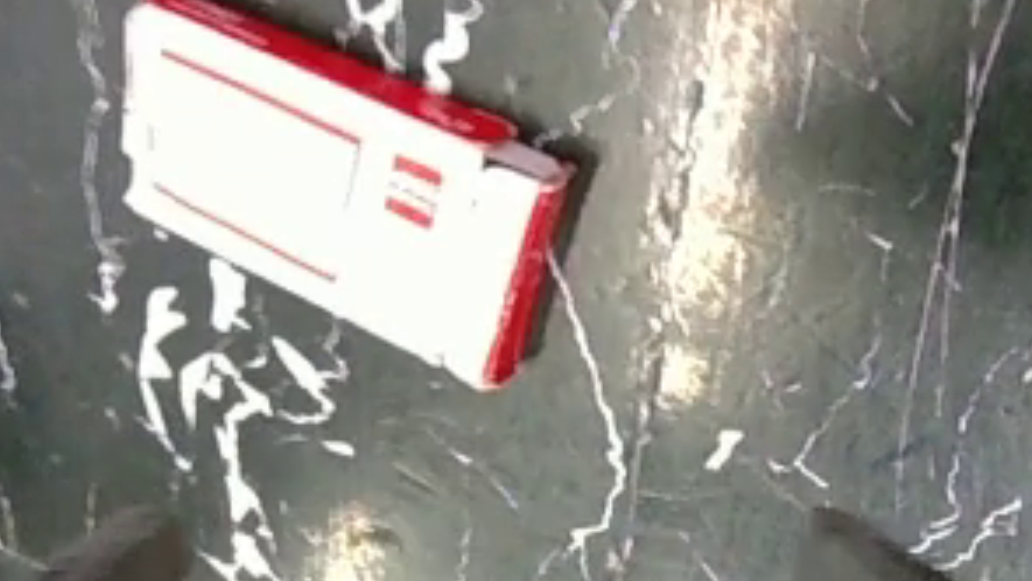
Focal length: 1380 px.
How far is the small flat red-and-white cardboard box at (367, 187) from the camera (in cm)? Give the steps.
Real span ≈ 8.3 cm
Opposite edges: (123, 62), (550, 280)
Apparent span = √((550 − 123)² + (280 − 62)²) = 479 px
Distance from the camera = focal length × real span / apparent span = 1380 × 8.3 / 479 = 23.9 cm
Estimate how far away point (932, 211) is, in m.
0.186
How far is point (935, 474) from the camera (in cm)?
20.1
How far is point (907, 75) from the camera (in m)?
0.181
